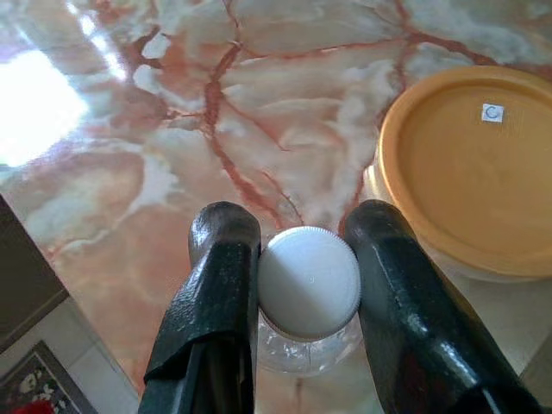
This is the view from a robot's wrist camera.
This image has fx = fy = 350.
If I'm looking through this camera, how far away is pixel (154, 275)? I need it in mm. Use a full sentence.
Seen from the camera, pixel (154, 275) lies at a depth of 223 mm.

Pixel (531, 332) — depth? I need it in mm. Use a full sentence.
From the look of it, pixel (531, 332) is 199 mm from the camera.

Does pixel (153, 129) fall at a range of less than 500 mm from the camera?
yes

Guess how far pixel (161, 223) is from the lens. I need it in mm. Use a full sentence.
Pixel (161, 223) is at a depth of 238 mm.

How far does the camera sit from pixel (487, 207)? I need it in mm. Use a full sentence.
In this image, the depth of pixel (487, 207) is roughly 182 mm.

distance from camera to pixel (141, 95)? I need it in mm. Use a full sentence.
Pixel (141, 95) is at a depth of 285 mm.

Report the depth value at pixel (281, 278). I need it in mm. Use a full sentence.
Pixel (281, 278) lies at roughly 82 mm from the camera.

